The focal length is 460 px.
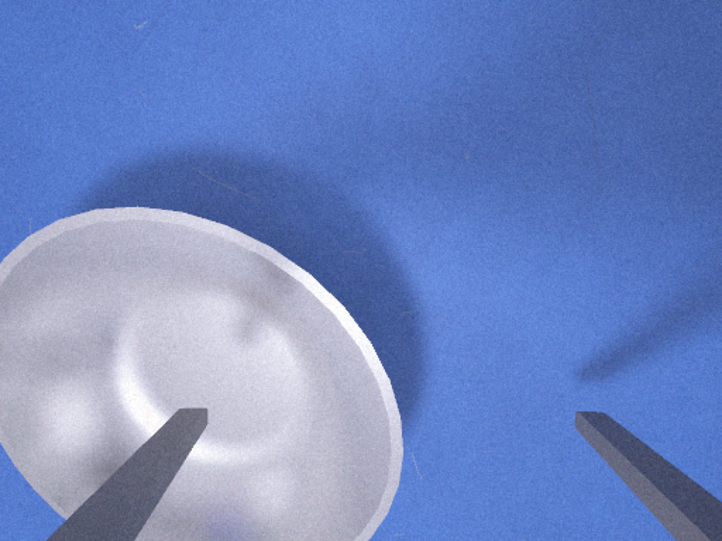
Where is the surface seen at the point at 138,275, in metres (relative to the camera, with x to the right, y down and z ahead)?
(-0.067, 0.001, 0.139)

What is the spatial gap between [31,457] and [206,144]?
114 mm

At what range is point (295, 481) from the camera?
15.5 cm

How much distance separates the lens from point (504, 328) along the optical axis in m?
0.14

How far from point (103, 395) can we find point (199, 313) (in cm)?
4.8

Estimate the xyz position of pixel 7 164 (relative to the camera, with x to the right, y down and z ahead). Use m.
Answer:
(-0.110, -0.033, 0.142)

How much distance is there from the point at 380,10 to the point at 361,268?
0.220 feet

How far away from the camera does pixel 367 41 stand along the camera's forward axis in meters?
0.11

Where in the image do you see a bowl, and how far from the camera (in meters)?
[193, 338], 0.149 meters

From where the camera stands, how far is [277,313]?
5.54 inches

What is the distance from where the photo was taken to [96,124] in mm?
133

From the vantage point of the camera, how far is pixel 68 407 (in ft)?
0.50

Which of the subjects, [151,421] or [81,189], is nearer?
[81,189]

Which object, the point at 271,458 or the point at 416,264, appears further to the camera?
the point at 271,458

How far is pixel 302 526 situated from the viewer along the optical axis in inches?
5.82

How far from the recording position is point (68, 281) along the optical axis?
0.432ft

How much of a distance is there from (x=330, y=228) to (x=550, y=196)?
0.06 metres

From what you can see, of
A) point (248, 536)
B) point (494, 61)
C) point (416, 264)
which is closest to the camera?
point (494, 61)
